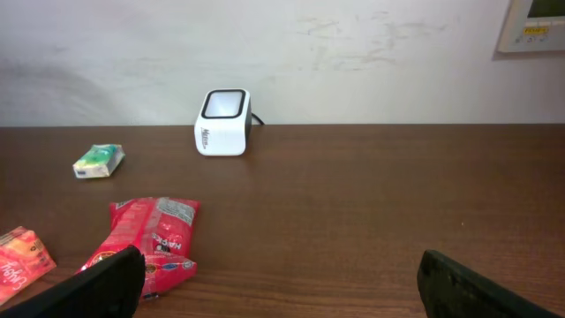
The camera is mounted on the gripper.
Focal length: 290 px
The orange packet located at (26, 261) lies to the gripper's left.
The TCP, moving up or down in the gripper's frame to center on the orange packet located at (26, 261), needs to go 14.1cm down.
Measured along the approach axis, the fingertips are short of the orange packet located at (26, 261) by 14.1cm.
